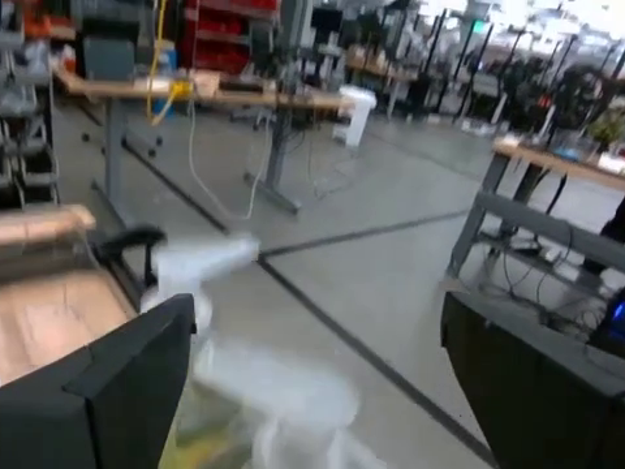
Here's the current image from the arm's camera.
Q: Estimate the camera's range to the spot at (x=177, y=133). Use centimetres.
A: 409.0 centimetres
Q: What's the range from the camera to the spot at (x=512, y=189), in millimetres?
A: 2792 millimetres
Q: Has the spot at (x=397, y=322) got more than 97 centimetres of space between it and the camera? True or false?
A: true
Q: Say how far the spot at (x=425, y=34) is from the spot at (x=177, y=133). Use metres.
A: 3.594 metres
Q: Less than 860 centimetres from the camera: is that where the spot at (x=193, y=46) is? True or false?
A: true
